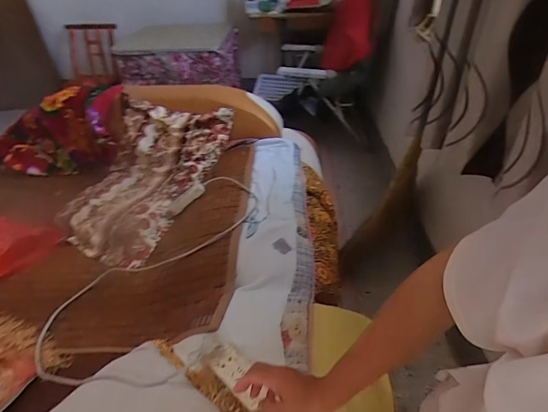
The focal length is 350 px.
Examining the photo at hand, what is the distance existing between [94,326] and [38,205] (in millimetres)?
774

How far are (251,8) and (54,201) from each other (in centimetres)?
199.2

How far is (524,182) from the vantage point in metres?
0.71

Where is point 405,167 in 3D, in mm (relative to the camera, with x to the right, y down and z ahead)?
(485, -140, 1282)

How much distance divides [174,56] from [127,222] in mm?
1352

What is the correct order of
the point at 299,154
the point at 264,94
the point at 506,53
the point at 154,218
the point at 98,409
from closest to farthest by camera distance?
the point at 98,409 < the point at 506,53 < the point at 154,218 < the point at 299,154 < the point at 264,94

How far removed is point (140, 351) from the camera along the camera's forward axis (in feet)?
2.60

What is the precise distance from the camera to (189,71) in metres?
2.15

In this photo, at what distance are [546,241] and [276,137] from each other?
1221mm

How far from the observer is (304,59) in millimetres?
2201

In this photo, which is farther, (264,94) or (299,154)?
(264,94)

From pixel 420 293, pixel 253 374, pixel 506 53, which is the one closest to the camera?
pixel 420 293

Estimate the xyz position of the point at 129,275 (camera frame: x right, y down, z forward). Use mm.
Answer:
(-401, 192, 967)

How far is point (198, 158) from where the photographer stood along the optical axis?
1285 millimetres

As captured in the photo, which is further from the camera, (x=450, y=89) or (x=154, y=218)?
(x=154, y=218)

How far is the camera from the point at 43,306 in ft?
3.18

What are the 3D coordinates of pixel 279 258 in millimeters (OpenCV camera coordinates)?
(14, 134, 896)

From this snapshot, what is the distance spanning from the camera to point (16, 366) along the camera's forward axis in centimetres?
80.3

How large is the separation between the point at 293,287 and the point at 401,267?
0.86 m

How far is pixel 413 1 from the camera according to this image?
1.54m

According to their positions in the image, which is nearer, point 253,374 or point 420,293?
point 420,293

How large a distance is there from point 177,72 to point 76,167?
39.07 inches

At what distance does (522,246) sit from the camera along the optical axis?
0.20 meters
